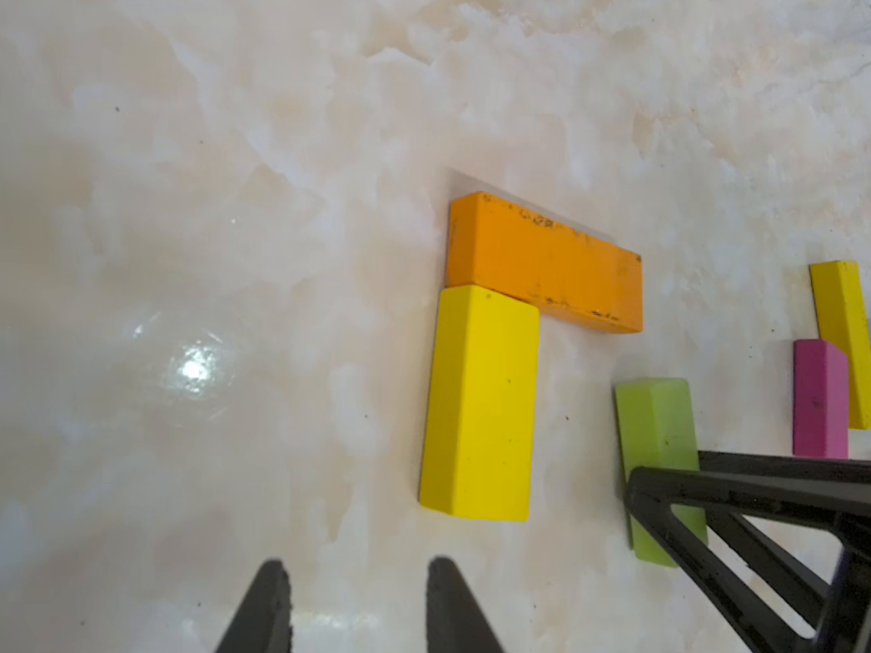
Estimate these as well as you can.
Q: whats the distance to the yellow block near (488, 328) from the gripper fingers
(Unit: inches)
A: Roughly 3.4 inches
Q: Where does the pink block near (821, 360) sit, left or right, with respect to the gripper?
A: Right
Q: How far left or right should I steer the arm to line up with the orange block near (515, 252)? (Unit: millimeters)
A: Right 48 millimeters
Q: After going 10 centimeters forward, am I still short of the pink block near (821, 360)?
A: Yep
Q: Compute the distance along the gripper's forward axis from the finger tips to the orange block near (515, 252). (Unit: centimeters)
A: Roughly 9.7 centimeters
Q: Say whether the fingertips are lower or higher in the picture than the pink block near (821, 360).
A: Lower
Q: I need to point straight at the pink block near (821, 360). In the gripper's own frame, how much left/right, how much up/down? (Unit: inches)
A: Right 9.6 inches, then down 3.3 inches
